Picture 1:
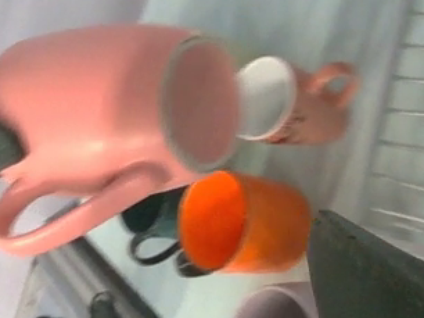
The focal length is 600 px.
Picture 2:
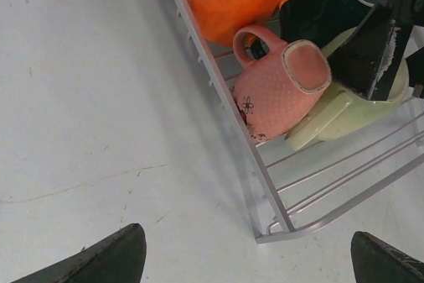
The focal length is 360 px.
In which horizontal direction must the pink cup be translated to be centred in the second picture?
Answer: left
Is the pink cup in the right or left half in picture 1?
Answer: left
